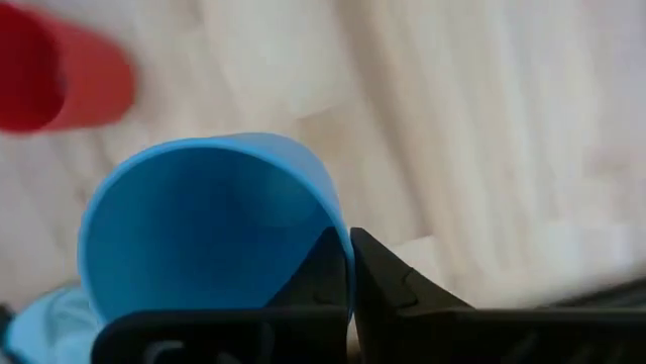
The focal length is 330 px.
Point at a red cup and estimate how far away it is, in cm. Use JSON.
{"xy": [47, 91], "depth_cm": 28.0}
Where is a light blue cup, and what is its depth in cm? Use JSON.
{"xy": [209, 213], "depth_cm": 15.4}
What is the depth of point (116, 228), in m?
0.10
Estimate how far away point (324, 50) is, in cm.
29.4
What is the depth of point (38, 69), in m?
0.27
